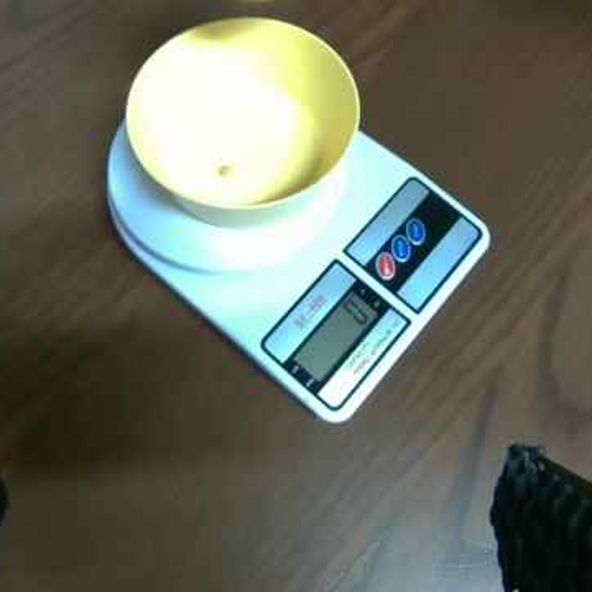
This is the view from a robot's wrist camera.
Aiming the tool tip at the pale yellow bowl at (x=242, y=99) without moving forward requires 6 millimeters to the left and 38 millimeters up.
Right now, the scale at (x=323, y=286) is 213 millimeters from the gripper tips.
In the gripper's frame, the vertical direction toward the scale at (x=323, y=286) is down.
